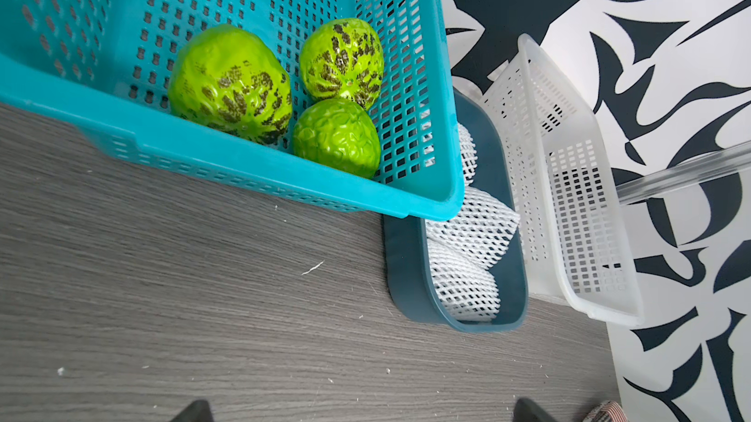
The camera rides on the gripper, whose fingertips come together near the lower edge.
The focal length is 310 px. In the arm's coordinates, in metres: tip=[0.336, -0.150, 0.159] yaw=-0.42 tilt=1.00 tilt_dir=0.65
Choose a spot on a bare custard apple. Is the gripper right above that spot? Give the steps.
Bare custard apple: pixel (230, 82)
Going straight down, the gripper lands at: (228, 392)
Error right in the image ≈ -0.042 m
Error up in the image ≈ 0.158 m
Image right, in the arm's axes = (cos(yaw), sin(yaw)) = (cos(-0.42), sin(-0.42)) = (0.913, -0.408)
Image up, in the arm's axes = (-sin(yaw), cos(yaw)) = (0.408, 0.913)
Move = error right * image right + error up * image up = -0.042 * (0.913, -0.408) + 0.158 * (0.408, 0.913) = (0.026, 0.161) m
Target = tip + move = (0.336, -0.150) + (0.026, 0.161) = (0.362, 0.011) m
Length of the move = sqrt(0.026^2 + 0.161^2) = 0.163 m
Lined up (within 0.02 m)? 0.163 >= 0.02, so no
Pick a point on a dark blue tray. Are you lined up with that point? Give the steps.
Dark blue tray: pixel (410, 284)
Going straight down, the gripper lands at: (228, 392)
Error right in the image ≈ 0.129 m
Error up in the image ≈ 0.077 m
Image right, in the arm's axes = (cos(yaw), sin(yaw)) = (cos(-0.42), sin(-0.42)) = (0.913, -0.408)
Image up, in the arm's axes = (-sin(yaw), cos(yaw)) = (0.408, 0.913)
Move = error right * image right + error up * image up = 0.129 * (0.913, -0.408) + 0.077 * (0.408, 0.913) = (0.149, 0.018) m
Target = tip + move = (0.336, -0.150) + (0.149, 0.018) = (0.485, -0.132) m
Length of the move = sqrt(0.149^2 + 0.018^2) = 0.150 m
Lined up (within 0.02 m)? 0.150 >= 0.02, so no
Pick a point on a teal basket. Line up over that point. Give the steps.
Teal basket: pixel (69, 47)
Going straight down, the gripper lands at: (228, 392)
Error right in the image ≈ -0.114 m
Error up in the image ≈ 0.157 m
Image right, in the arm's axes = (cos(yaw), sin(yaw)) = (cos(-0.42), sin(-0.42)) = (0.913, -0.408)
Image up, in the arm's axes = (-sin(yaw), cos(yaw)) = (0.408, 0.913)
Move = error right * image right + error up * image up = -0.114 * (0.913, -0.408) + 0.157 * (0.408, 0.913) = (-0.040, 0.190) m
Target = tip + move = (0.336, -0.150) + (-0.040, 0.190) = (0.296, 0.040) m
Length of the move = sqrt((-0.040)^2 + 0.190^2) = 0.194 m
Already lined up (within 0.02 m)? 0.194 >= 0.02, so no
